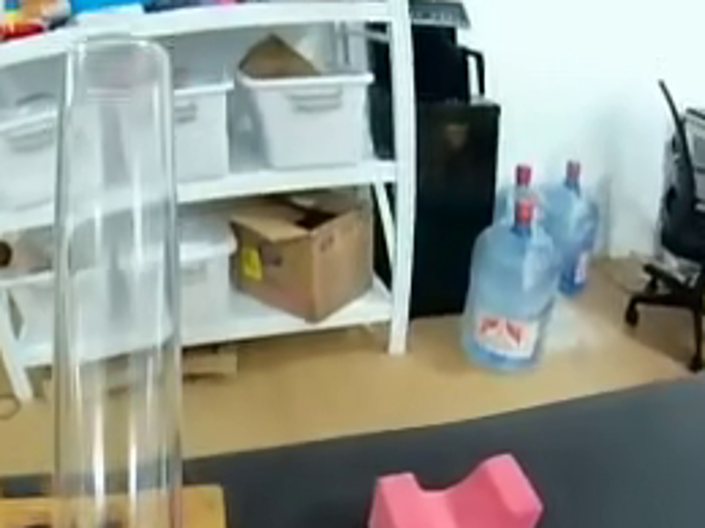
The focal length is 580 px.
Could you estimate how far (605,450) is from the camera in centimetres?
35.9

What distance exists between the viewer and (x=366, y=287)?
68.49 inches

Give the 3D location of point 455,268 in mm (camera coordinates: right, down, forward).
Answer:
(344, 3, 1890)

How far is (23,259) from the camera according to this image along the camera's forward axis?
134.7 centimetres

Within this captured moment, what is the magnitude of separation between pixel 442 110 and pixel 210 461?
1489 mm

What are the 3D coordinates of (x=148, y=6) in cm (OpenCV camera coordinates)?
(-41.9, -62.8, 121.6)

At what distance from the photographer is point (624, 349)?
185.4cm

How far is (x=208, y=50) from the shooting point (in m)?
1.620

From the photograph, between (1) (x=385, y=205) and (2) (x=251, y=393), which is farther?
(1) (x=385, y=205)

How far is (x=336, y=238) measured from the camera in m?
1.546

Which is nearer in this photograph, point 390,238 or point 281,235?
point 281,235

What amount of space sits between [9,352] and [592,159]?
2280 mm

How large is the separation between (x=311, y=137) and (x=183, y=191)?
0.340 m

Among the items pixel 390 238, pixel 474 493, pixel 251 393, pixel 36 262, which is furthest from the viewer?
pixel 390 238

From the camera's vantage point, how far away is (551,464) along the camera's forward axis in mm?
345

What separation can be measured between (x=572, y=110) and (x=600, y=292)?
696 millimetres

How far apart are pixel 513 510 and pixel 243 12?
1230 mm

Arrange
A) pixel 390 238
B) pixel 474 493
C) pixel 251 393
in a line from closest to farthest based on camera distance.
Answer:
pixel 474 493 → pixel 251 393 → pixel 390 238

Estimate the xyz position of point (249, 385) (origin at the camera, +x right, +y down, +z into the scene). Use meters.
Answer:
(-0.289, 0.341, 1.579)

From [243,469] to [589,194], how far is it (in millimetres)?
2084

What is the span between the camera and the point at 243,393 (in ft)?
5.083

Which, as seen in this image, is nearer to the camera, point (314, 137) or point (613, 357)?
point (314, 137)

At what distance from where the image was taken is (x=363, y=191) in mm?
1758
